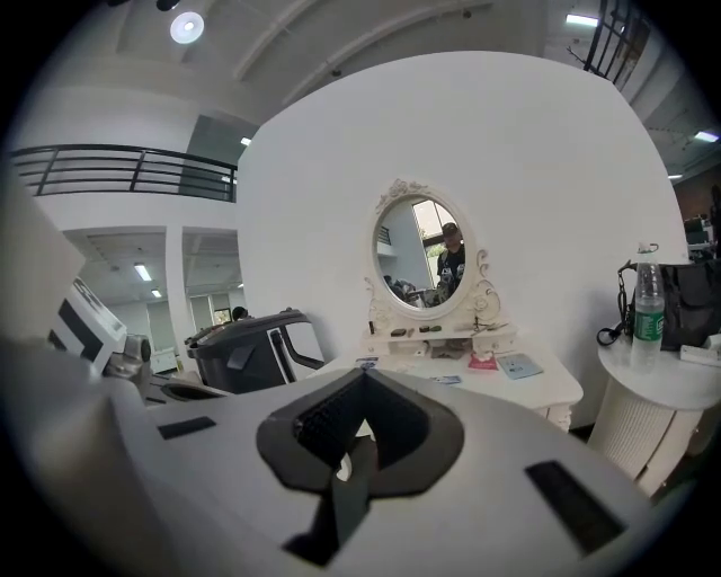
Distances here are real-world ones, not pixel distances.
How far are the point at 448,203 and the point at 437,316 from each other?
0.531 m

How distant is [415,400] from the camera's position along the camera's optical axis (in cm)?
6.7

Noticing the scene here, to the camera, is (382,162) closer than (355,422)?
No

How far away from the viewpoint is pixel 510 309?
59.4 cm

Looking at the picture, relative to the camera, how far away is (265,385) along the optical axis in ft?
2.292

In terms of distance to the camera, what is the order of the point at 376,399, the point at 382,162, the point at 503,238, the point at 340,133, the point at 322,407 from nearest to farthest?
1. the point at 322,407
2. the point at 376,399
3. the point at 503,238
4. the point at 382,162
5. the point at 340,133

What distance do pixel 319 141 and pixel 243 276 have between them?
189.3 cm

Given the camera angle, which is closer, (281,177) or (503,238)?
(503,238)

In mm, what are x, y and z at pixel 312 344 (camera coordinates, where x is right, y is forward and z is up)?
(-327, 1053, -363)

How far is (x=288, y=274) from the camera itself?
1.407 m

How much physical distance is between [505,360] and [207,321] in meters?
7.799

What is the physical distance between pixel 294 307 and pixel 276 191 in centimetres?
116.7

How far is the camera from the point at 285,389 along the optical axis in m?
0.077

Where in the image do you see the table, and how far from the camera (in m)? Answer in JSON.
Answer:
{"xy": [507, 389], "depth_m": 0.347}

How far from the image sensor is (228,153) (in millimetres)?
2140

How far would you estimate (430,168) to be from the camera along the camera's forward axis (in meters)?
0.708

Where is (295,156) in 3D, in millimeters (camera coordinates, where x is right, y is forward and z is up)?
(-615, 1271, 1211)

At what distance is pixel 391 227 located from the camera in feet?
2.912
